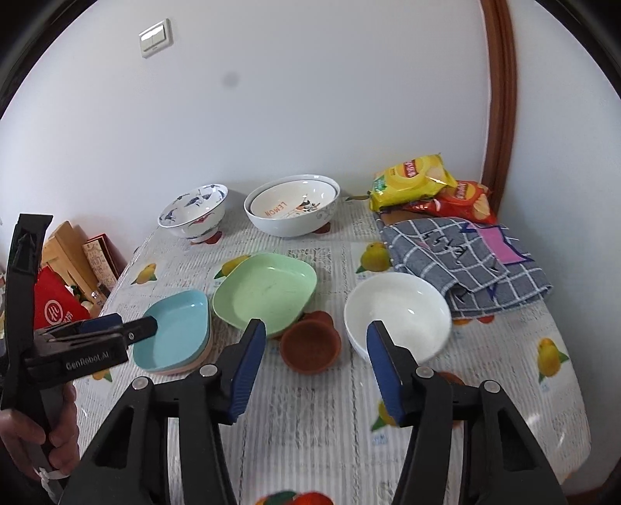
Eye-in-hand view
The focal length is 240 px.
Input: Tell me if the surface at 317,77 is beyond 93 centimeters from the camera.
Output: No.
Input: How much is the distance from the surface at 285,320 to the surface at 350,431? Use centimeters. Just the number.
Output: 17.4
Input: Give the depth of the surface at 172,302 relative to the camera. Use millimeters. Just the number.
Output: 346
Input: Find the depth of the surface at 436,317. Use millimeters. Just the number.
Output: 249
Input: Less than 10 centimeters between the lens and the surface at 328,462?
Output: No.
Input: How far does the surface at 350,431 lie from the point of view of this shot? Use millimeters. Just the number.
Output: 210
